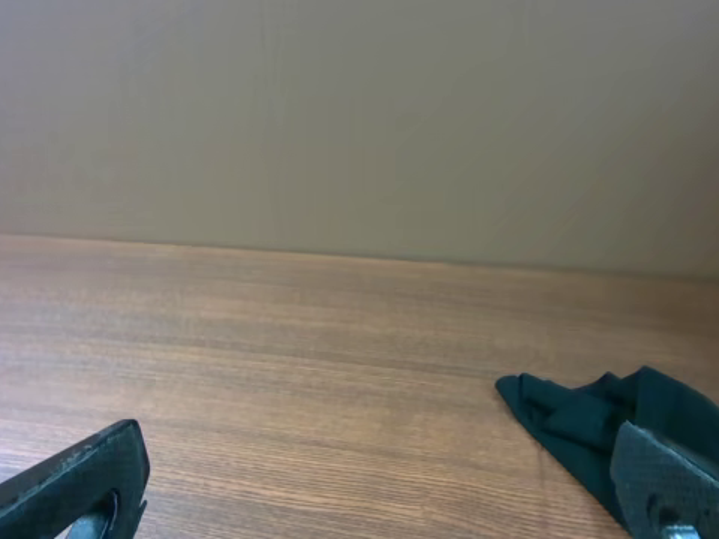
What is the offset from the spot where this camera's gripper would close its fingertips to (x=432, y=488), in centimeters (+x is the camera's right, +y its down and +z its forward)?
(4.1, 10.8, 21.7)

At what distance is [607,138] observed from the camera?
51.7 centimetres

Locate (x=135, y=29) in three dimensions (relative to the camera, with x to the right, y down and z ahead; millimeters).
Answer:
(-253, -273, 564)

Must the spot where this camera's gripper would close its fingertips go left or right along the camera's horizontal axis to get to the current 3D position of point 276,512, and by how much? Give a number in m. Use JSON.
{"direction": "left", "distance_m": 0.057}

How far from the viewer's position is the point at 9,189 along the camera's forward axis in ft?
2.305

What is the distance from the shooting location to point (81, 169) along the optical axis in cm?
66.5

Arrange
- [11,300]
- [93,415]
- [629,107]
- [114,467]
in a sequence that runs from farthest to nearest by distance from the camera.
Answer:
[11,300]
[629,107]
[93,415]
[114,467]

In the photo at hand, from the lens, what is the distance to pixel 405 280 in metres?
0.577

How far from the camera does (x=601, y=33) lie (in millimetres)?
472

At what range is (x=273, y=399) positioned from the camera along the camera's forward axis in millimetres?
395

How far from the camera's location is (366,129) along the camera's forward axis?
0.565 m

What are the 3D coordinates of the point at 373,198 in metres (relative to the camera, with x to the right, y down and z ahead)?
(0.018, -0.088, 0.603)

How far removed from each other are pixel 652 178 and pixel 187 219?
0.579 m

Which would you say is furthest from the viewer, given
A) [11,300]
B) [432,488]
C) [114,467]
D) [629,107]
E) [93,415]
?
[11,300]

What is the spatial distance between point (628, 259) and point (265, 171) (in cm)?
46.1

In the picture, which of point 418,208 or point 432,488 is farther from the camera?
point 418,208

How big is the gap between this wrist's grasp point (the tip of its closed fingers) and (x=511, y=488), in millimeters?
258

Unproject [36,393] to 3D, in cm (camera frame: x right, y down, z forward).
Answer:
(-26.1, 10.0, 40.9)

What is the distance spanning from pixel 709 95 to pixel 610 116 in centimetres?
9.7

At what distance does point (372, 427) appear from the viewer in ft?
1.193

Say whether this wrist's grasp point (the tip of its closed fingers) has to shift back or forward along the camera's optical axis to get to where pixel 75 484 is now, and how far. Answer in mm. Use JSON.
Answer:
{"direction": "back", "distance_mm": 19}

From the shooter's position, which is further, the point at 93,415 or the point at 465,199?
the point at 465,199

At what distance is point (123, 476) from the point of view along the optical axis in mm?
88

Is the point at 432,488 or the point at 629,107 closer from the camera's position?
the point at 432,488

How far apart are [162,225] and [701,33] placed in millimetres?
669

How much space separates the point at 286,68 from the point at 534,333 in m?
0.393

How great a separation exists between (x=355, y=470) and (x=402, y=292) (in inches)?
9.99
